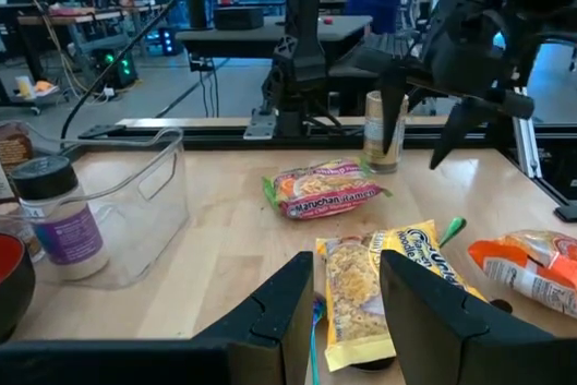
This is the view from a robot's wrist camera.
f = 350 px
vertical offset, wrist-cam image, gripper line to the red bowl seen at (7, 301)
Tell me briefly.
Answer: Should be 10.2 centimetres down.
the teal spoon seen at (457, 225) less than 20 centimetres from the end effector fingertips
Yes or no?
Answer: No
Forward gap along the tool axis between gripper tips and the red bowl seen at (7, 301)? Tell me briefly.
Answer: Around 11.8 centimetres to go.
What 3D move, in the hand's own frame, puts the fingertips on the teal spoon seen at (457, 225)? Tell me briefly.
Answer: You'd move 14.9 centimetres right, 10.3 centimetres down and 25.8 centimetres forward.
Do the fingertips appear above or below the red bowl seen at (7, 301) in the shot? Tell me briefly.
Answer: In the shot, the fingertips are above the red bowl seen at (7, 301).
